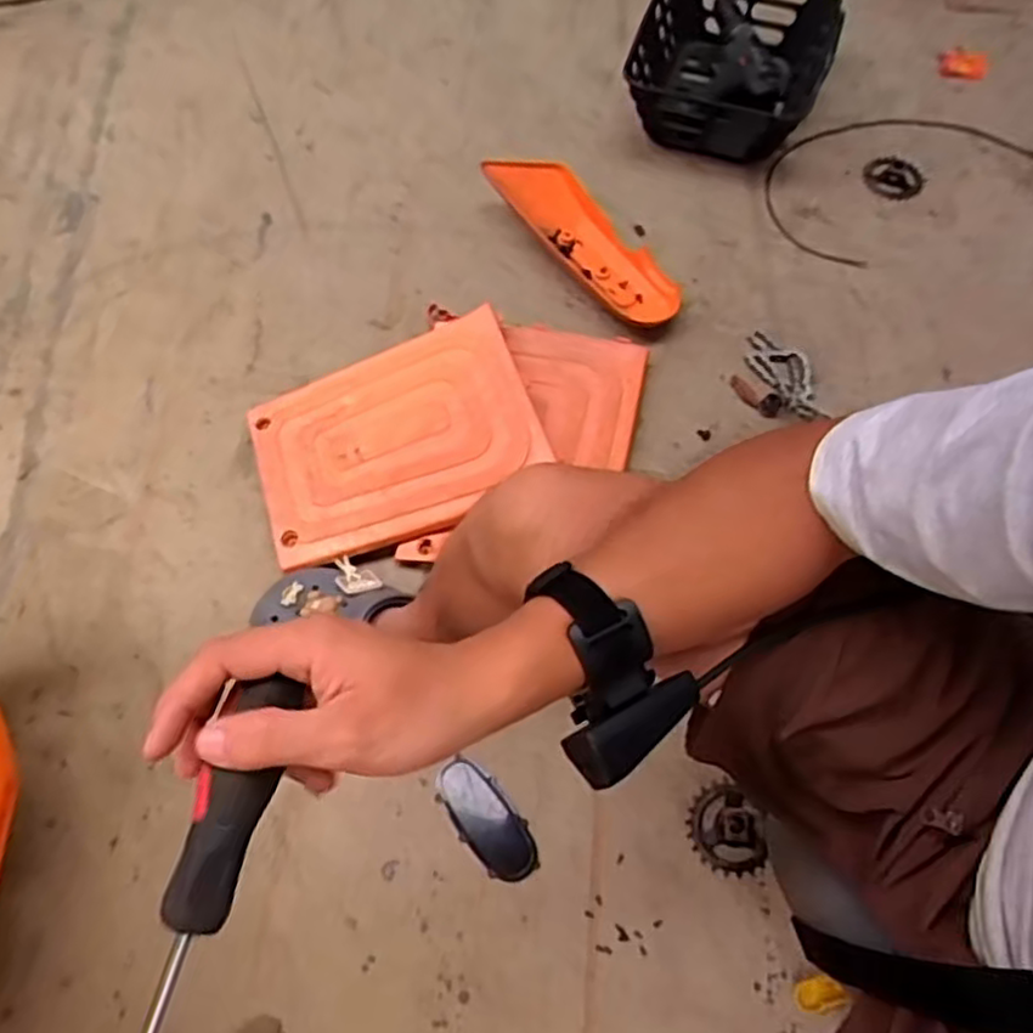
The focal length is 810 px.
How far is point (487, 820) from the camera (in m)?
0.81
